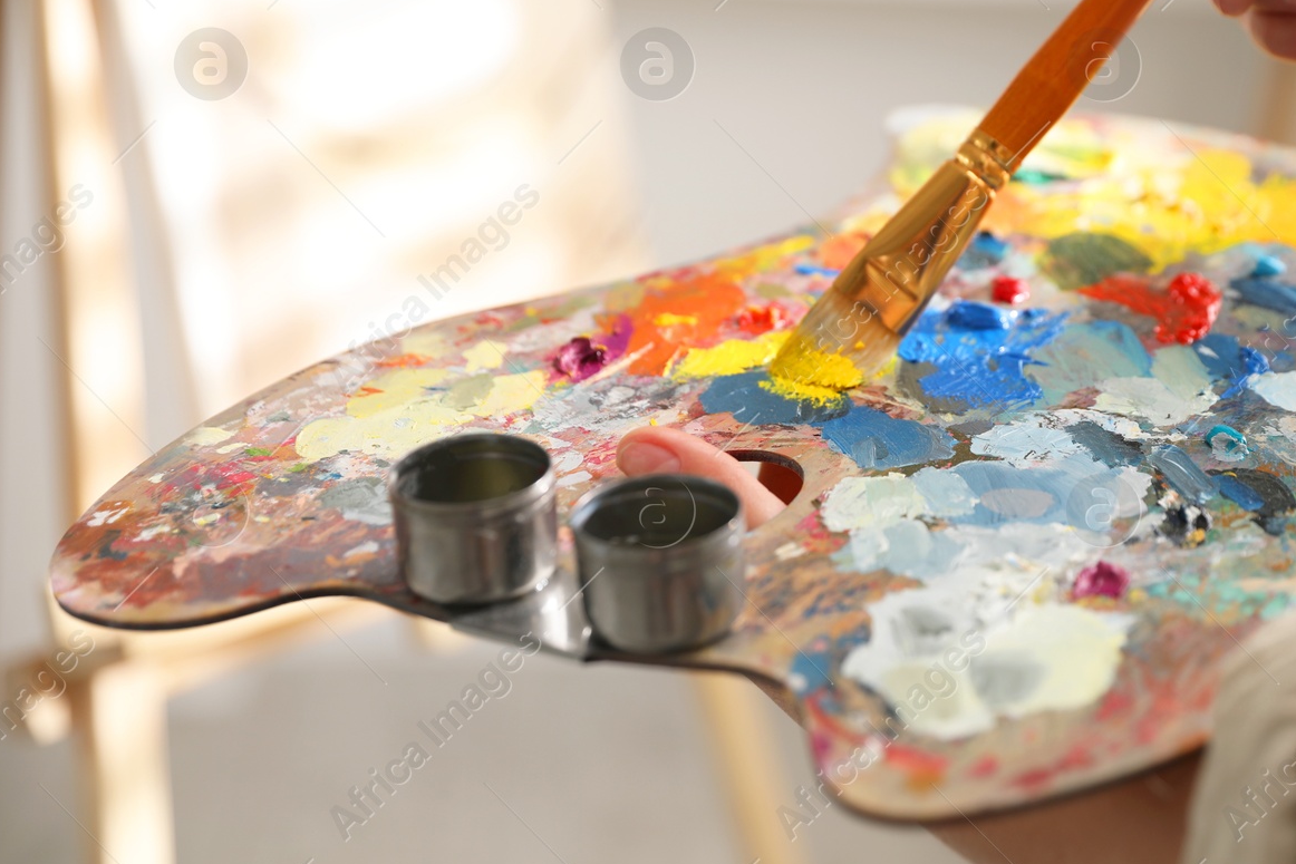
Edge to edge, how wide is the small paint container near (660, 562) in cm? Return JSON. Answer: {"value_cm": 3.8}
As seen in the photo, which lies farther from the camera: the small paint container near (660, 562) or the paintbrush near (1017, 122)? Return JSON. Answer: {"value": "paintbrush"}
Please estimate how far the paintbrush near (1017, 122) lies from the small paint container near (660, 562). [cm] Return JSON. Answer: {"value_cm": 17.8}
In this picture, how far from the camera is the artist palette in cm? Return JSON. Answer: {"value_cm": 49.6}
